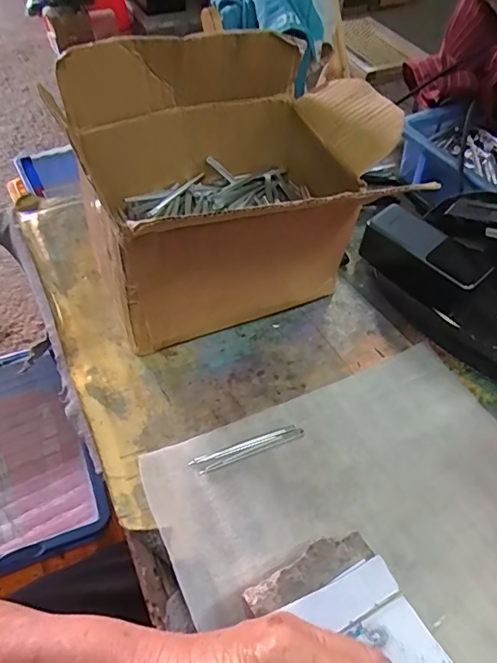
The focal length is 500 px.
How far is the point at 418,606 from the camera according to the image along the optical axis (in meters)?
0.34

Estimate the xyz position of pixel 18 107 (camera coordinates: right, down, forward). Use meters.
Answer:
(-0.642, -0.625, 1.385)

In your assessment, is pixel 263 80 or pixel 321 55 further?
pixel 321 55

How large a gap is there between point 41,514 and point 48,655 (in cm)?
44.7

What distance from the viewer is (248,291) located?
44.0cm

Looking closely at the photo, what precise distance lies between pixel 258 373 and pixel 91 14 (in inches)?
51.97

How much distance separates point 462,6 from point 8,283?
1046mm

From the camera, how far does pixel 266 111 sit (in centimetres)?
47.9

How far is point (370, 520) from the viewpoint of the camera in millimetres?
388

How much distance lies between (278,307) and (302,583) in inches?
10.04

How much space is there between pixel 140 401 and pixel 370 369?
0.22 meters

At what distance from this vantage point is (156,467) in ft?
1.29

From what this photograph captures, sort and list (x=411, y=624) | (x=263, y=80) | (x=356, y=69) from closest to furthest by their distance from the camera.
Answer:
(x=411, y=624)
(x=263, y=80)
(x=356, y=69)

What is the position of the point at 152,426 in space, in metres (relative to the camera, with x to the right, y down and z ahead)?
(-0.082, 0.081, 0.427)

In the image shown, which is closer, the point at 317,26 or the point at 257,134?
the point at 257,134

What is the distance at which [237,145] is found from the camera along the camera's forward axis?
0.50 m

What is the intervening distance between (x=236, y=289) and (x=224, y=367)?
81mm

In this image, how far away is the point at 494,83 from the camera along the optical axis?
22.28 inches

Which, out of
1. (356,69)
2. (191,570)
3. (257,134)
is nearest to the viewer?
(191,570)

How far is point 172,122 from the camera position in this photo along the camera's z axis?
0.46 metres

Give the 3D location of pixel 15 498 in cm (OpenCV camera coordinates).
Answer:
(-29.8, 21.3, 63.5)

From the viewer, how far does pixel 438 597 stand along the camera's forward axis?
34.9cm

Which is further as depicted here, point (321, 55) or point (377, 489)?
point (321, 55)
